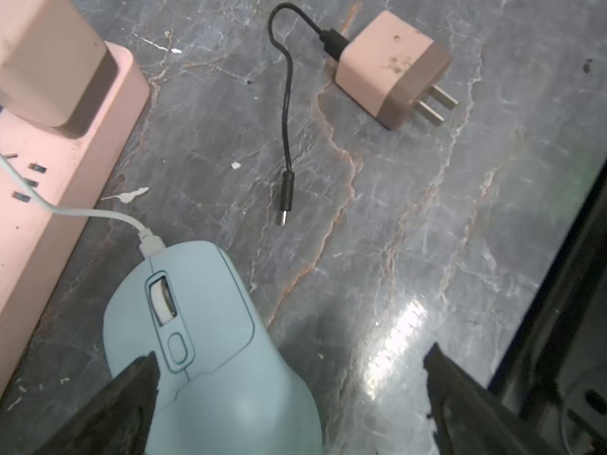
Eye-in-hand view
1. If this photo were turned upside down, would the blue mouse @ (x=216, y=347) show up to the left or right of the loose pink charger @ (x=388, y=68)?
right
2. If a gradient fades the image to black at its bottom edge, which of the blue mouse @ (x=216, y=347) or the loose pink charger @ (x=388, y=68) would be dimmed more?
the blue mouse
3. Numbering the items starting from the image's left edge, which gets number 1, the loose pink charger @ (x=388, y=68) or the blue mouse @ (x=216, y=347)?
the blue mouse
